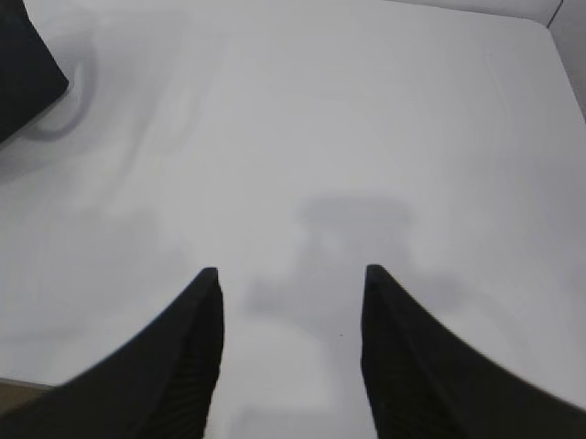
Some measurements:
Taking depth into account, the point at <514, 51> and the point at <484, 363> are 642 mm apart.
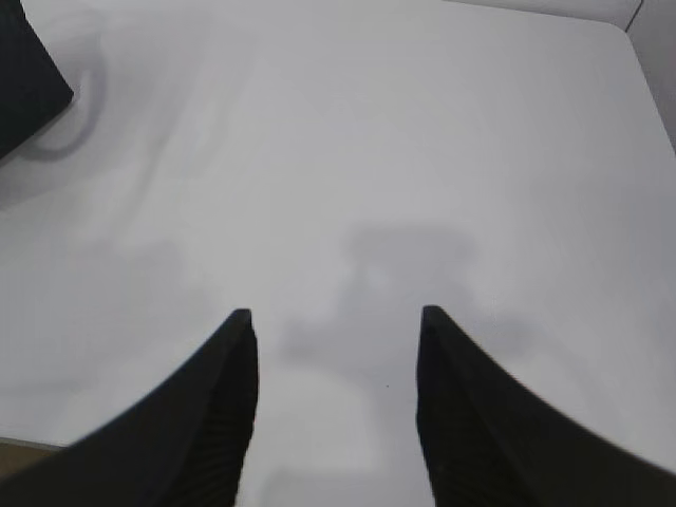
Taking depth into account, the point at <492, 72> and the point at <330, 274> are 329 mm apart.
